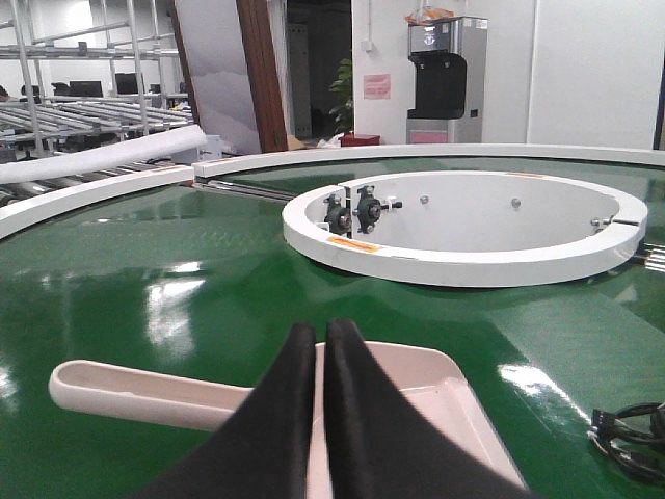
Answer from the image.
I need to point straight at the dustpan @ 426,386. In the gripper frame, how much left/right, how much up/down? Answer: Right by 9.5 cm, then down by 21.0 cm
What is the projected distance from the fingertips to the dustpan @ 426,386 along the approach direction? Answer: 24.5 cm
